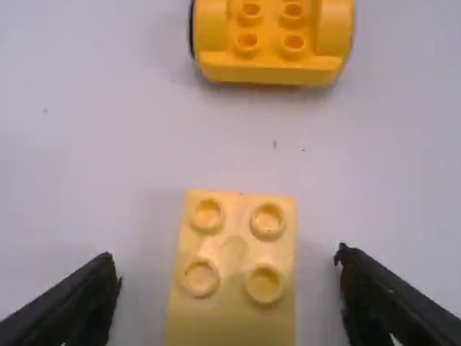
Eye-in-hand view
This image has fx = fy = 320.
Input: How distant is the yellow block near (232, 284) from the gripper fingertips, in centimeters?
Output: It measures 1.2cm.
